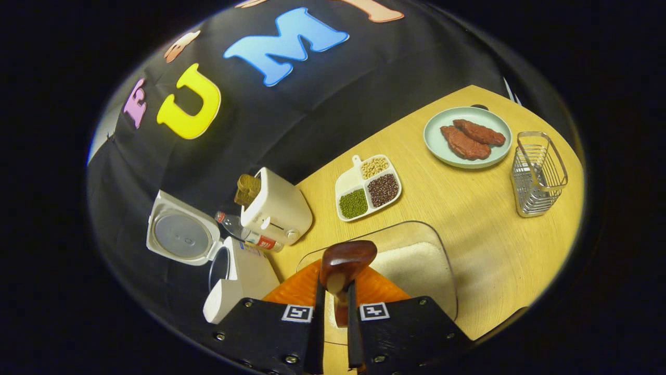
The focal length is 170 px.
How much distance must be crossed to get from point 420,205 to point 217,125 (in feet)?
2.161

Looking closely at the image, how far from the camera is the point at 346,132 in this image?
0.545 metres

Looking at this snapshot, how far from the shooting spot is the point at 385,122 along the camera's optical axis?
1.709ft

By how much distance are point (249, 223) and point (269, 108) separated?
0.400 metres

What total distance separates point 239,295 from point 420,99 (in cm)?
78.4

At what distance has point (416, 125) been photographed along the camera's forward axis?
41.4cm

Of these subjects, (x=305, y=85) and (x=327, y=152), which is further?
(x=327, y=152)

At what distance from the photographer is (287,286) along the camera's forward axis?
88 mm

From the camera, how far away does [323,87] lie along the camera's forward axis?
0.426 metres

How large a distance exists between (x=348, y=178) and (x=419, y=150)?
0.202 meters

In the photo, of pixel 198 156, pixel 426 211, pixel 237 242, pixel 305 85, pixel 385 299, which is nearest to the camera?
pixel 385 299

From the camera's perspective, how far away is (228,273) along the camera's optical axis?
25.8 cm

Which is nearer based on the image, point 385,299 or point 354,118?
point 385,299

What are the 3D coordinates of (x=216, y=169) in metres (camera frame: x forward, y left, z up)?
(0.550, 0.477, 0.096)

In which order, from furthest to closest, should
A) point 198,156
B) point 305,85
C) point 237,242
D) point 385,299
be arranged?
1. point 198,156
2. point 305,85
3. point 237,242
4. point 385,299

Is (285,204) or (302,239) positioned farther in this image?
(302,239)

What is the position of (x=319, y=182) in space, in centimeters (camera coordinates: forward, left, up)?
(54.6, 4.7, 2.9)

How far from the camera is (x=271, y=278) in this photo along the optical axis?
1.069 ft

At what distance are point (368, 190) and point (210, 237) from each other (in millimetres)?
479

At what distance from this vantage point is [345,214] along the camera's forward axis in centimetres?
37.5

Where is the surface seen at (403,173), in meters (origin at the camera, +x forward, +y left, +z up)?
(0.353, -0.156, 0.043)

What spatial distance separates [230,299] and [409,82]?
787 millimetres

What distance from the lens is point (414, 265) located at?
213mm
